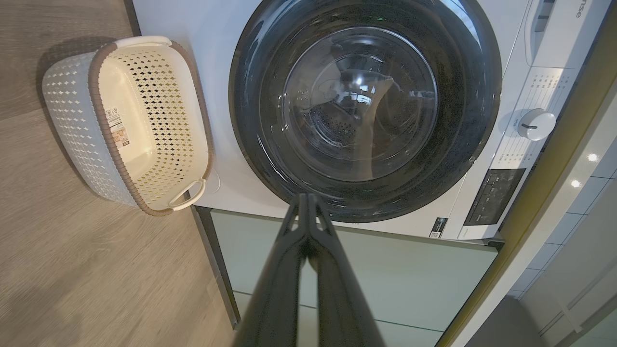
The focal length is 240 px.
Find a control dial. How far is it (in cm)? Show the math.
Pixel: (536, 124)
Edges: (530, 140), (543, 110)
Size in the image = √((543 − 530)² + (140 − 110)²) = 33 px
Physical size ≈ 5.7 cm
Depth = focal length × physical size ÷ size in the image = 240 × 5.7 ÷ 33 = 41.5 cm
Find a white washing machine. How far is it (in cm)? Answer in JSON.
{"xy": [384, 101], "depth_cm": 45.6}
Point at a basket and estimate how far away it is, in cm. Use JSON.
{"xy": [123, 94], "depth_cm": 47.8}
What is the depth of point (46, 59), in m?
0.346
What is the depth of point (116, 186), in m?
0.348
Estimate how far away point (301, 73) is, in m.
0.454
